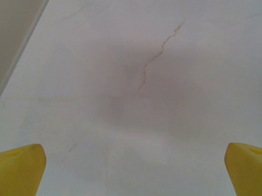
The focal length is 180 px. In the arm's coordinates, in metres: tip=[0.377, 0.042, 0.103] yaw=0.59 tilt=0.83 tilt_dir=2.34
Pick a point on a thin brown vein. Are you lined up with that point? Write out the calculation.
Thin brown vein: pixel (161, 52)
Where the gripper would land if lowered vertically: (151, 153)
Gap right in the picture ~ 0.016 m
Gap up in the picture ~ 0.108 m
Picture right, in the arm's axes = (cos(yaw), sin(yaw)) = (cos(0.59), sin(0.59)) = (0.831, 0.556)
Picture up, in the arm's axes = (-sin(yaw), cos(yaw)) = (-0.556, 0.831)
Move = gap right * picture right + gap up * picture up = 0.016 * (0.831, 0.556) + 0.108 * (-0.556, 0.831) = (-0.047, 0.099) m
Target = tip + move = (0.377, 0.042) + (-0.047, 0.099) = (0.330, 0.141) m
Distance to move = sqrt((-0.047)**2 + 0.099**2) = 0.110 m
Lined up (within 0.02 m)? 0.110 >= 0.02, so no
